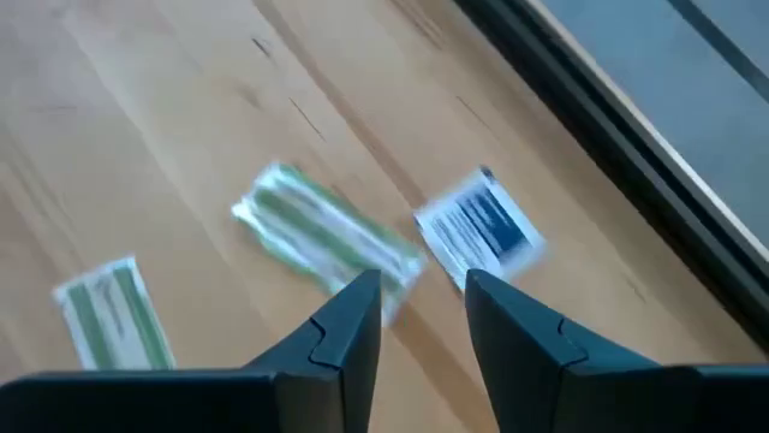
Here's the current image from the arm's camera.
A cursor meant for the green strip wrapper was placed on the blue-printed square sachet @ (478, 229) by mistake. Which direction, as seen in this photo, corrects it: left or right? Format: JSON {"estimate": "left"}
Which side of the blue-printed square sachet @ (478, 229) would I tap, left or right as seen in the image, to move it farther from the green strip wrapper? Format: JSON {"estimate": "left"}
